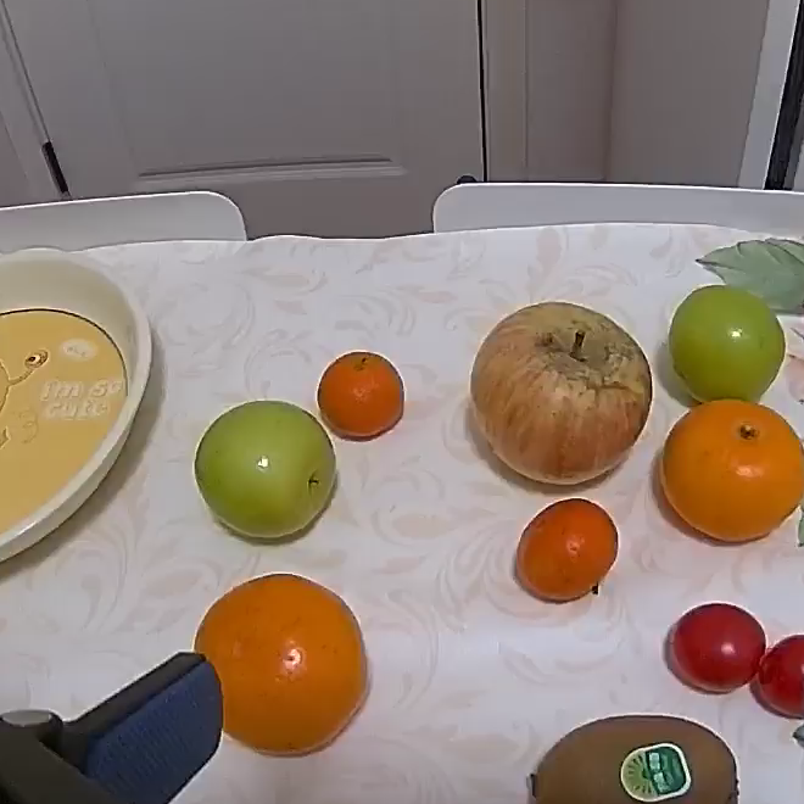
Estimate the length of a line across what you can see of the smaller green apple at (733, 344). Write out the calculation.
Real size ≈ 5.1 cm
Opposite edges: (666, 344), (785, 344)
Apparent size = 785 − 666 = 119 px
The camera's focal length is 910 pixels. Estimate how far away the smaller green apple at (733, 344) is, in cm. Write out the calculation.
Depth = focal length × real size / apparent size = 910 × 5.1 / 119 = 39.0 cm
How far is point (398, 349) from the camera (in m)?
0.425
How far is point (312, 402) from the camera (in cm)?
40.6
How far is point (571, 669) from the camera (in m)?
0.326
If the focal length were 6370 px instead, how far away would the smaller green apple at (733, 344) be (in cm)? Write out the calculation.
Depth = focal length × real size / apparent size = 6370 × 5.1 / 119 = 273.0 cm
